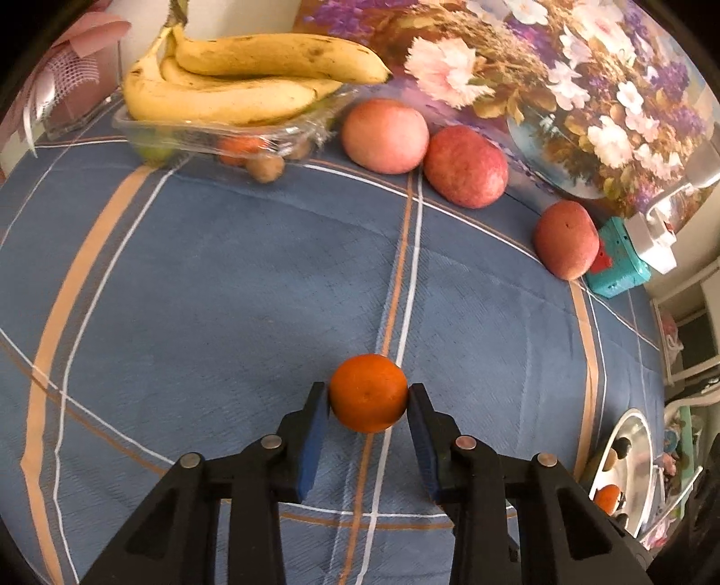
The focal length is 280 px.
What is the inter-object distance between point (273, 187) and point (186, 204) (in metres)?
0.065

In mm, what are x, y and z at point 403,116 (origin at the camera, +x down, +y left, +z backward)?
(-151, -30, -168)

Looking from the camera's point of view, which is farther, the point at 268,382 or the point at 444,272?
the point at 444,272

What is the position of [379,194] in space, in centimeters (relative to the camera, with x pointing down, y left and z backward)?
(-9.4, -1.2, -19.8)

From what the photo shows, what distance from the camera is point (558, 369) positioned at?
0.617ft

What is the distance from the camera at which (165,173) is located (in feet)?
0.506

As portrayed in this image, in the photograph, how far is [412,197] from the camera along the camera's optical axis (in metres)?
0.208

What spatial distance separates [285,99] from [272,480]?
0.199 m

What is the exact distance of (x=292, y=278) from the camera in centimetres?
15.5

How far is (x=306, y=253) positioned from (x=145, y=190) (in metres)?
0.145

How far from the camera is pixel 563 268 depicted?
0.712ft

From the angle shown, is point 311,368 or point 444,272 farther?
point 444,272

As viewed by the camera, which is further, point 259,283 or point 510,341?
point 510,341

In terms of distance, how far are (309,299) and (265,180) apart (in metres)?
0.095

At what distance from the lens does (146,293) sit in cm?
12.6

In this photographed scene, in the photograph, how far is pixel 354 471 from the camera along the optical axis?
0.422ft

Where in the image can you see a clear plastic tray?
(216, 135)

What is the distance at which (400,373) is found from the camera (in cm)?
12.3
